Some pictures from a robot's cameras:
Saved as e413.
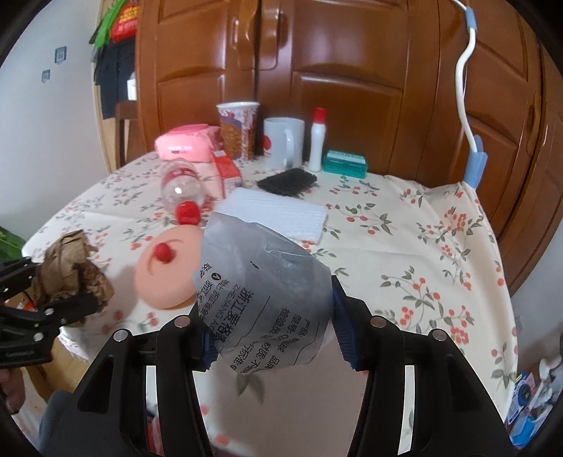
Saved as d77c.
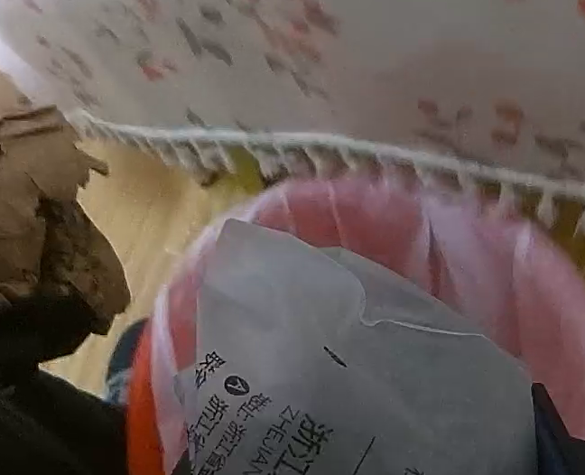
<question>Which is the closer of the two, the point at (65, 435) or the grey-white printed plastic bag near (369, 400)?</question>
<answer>The grey-white printed plastic bag near (369, 400) sits closer.</answer>
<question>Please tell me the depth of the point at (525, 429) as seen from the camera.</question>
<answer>Estimated at 9.2 centimetres.</answer>
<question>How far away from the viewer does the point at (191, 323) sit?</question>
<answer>Around 35.7 centimetres.</answer>
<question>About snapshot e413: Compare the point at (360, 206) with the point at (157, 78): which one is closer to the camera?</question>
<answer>I'd say the point at (360, 206).</answer>
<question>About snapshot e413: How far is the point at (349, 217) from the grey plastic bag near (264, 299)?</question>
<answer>Looks like 25.1 centimetres.</answer>
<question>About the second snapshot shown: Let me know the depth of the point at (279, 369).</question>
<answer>7.7 centimetres from the camera.</answer>
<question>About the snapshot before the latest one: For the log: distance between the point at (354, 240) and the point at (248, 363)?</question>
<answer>Roughly 21.6 centimetres.</answer>
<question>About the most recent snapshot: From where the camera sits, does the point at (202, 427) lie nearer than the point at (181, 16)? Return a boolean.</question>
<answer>true</answer>
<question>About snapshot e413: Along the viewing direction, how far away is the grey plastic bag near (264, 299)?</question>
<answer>Around 7.6 centimetres.</answer>
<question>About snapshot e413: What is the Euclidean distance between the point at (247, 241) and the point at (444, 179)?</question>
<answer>approx 53.5 centimetres</answer>
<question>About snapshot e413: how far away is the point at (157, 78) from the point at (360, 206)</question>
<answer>Looks like 62.3 centimetres.</answer>
